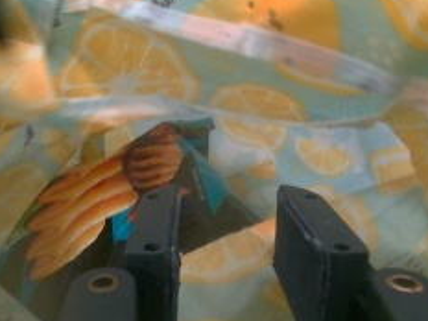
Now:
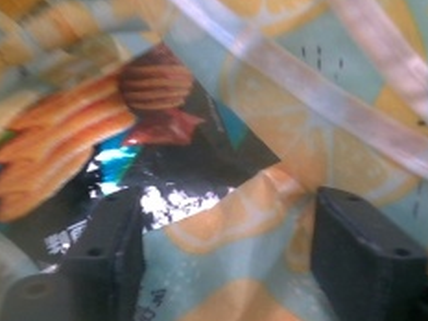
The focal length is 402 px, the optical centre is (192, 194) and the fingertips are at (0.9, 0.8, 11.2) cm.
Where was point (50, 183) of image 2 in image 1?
[73, 249]
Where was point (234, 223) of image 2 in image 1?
[213, 268]
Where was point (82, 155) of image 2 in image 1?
[96, 227]
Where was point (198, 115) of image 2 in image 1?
[185, 186]
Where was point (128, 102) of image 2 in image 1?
[131, 180]
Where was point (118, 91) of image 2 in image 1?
[123, 169]
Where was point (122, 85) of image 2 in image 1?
[126, 164]
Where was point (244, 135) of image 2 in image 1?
[221, 201]
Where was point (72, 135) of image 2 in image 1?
[88, 208]
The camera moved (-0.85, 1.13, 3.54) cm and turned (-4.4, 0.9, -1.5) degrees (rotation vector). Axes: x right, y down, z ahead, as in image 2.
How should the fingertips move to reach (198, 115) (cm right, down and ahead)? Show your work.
Match in image 1: (185, 186)
Lens distortion: small
With the camera's turn undone = (185, 186) rotated by (4.4, -0.9, 1.5) degrees = (179, 155)
Shift in y = 155 − 115 = 40 px
Pixels from centre = 155 − 194 = -39 px
Depth = (focal length × move down − pixels from centre × move ahead) / shift = (402 × 1.13 − (-39) × 3.54) / 40 = (454.26 − (-138.06)) / 40 = 592.32 / 40 = 14.8 cm
Right of the camera = (x − centre x) × depth / focal length = (198 − 192) × 14.8 / 402 = 0.2 cm
Down from the camera = (y − centre y) × depth / focal length = (115 − 194) × 14.8 / 402 = -2.9 cm
From the fingertips = (right, down, depth) − fingertips = (0.2, -2.9, 14.8) − (0.9, 0.8, 11.2) = (-0.7, -3.7, 3.6) cm
Between the fingers? no
